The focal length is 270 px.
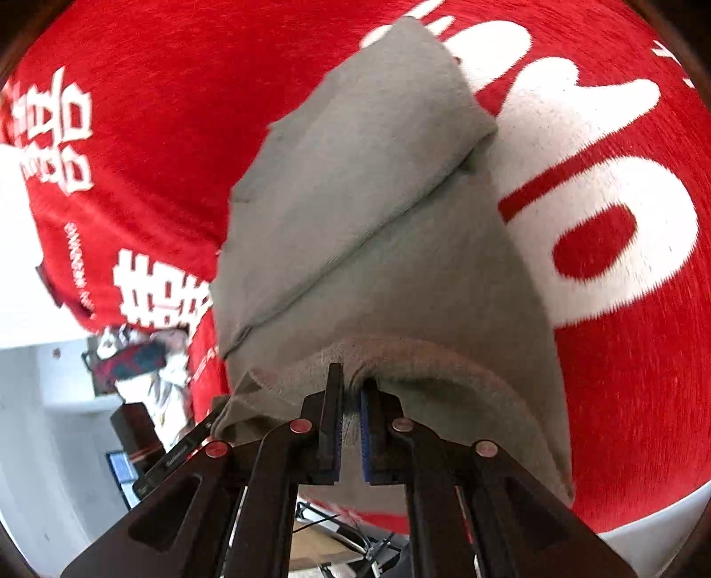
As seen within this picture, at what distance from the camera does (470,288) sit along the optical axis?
13.9 centimetres

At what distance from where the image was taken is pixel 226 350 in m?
0.370

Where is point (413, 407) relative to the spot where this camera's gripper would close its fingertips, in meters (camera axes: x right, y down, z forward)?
(0.033, 0.022, 0.014)

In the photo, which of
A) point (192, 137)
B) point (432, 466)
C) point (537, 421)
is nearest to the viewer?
point (432, 466)

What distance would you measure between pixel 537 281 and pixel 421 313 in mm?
72

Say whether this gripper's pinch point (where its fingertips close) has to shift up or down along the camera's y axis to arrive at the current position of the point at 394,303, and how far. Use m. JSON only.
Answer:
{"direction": "up", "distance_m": 0.037}

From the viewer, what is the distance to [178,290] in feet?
2.025

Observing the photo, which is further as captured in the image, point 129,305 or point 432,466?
point 129,305

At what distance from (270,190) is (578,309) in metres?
0.300

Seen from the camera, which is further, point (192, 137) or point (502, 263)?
point (192, 137)

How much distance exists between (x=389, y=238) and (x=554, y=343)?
0.390 feet

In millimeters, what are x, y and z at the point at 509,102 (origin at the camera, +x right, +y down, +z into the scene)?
(86, -111, 99)

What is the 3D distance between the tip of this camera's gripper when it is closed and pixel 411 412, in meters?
0.044

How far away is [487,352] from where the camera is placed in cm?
13.4

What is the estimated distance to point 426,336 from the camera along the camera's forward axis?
0.157 m

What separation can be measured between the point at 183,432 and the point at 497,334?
3.576 ft

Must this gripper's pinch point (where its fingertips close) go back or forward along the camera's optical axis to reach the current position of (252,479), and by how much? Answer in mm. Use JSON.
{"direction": "back", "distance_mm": 73}

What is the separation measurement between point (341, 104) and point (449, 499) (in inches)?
10.17

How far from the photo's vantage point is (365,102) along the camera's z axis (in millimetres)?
167

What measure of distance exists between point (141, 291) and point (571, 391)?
856 mm

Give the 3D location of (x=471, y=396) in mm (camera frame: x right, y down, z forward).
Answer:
(60, 47, 123)

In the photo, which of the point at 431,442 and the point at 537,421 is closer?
the point at 431,442

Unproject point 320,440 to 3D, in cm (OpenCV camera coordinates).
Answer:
(-1.0, 4.2, 7.7)

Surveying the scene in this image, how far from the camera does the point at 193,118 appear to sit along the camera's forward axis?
0.746ft

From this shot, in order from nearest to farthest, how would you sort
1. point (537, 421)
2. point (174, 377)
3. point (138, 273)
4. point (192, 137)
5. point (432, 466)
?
point (432, 466) → point (537, 421) → point (192, 137) → point (138, 273) → point (174, 377)

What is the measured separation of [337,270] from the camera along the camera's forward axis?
0.207 meters

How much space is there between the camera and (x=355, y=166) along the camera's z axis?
17.7cm
